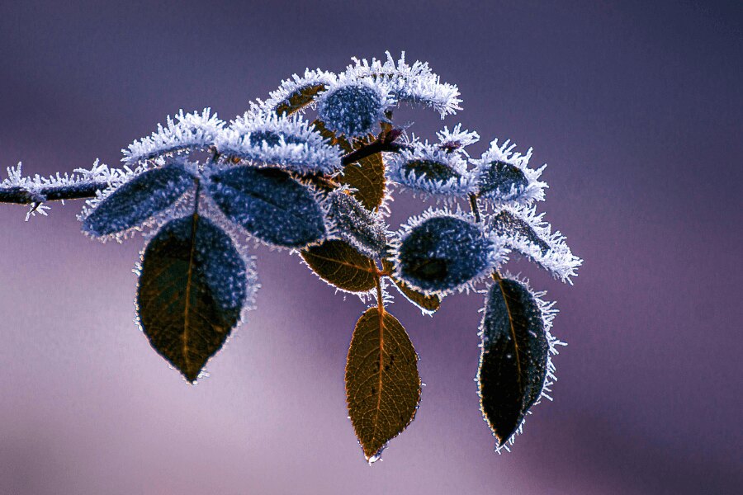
How wide do my fingers need to spread to hold the leaf at (190, 291) (centimeters)? Reply in plain English. -> The leaf at (190, 291) measures 1.8cm across.
How wide do my fingers need to spread to hold the brown leaf at (380, 381) (centimeters)? Reply in plain English. -> The brown leaf at (380, 381) measures 1.6cm across.
Guess the length of the brown leaf at (380, 381). Answer in centimeters. Reply in plain English. -> The actual length of the brown leaf at (380, 381) is close to 3.3cm.
the depth at the brown leaf at (380, 381) (centimeters)? Reply in plain English. -> The brown leaf at (380, 381) appears at a camera distance of 20.1cm.
Along the viewing direction, how far away is the leaf at (190, 291) (centimeters)? Reply in plain English. -> The estimated depth of the leaf at (190, 291) from the camera is 15.2cm.
Work out how long the leaf at (190, 291) is. Answer in centimeters. Reply in plain English. -> Tip to tip, the leaf at (190, 291) measures about 2.8cm.
